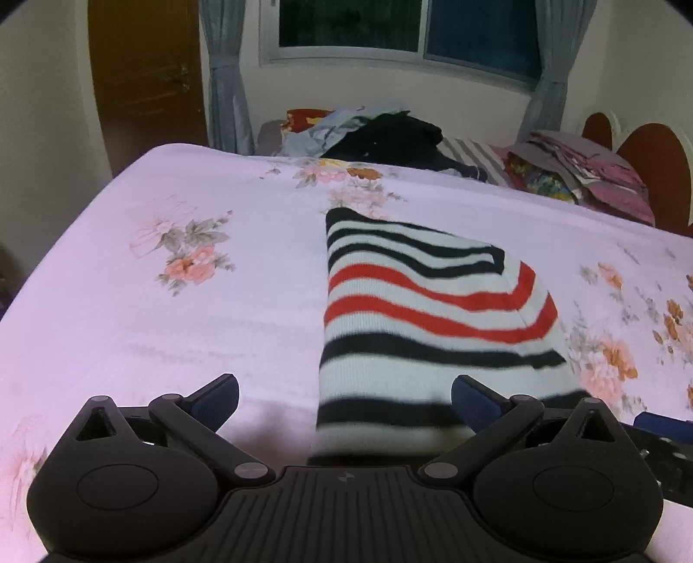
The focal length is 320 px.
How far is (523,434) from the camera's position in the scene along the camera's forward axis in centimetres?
7.4

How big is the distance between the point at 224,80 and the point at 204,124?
0.33 metres

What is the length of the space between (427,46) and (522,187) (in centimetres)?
97.9

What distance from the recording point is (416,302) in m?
0.25

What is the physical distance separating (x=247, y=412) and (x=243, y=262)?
0.17 m

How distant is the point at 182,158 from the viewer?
46.9cm

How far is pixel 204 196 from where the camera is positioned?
40.7cm

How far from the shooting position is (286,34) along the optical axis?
131.6 centimetres

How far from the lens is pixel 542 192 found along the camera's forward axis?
1.10 meters

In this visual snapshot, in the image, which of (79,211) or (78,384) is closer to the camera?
(78,384)

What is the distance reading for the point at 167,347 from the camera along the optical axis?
0.821ft

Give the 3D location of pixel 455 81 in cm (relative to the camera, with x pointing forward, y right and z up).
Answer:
(145.1, 61.3, 123.8)

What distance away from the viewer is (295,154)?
44.12 inches

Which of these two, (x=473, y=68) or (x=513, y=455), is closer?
(x=513, y=455)

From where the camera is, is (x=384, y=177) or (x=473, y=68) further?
(x=473, y=68)

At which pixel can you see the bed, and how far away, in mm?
(173, 303), 284 mm

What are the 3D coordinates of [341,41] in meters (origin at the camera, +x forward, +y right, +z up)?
(1.362, -0.032, 1.423)

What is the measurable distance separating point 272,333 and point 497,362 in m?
0.18
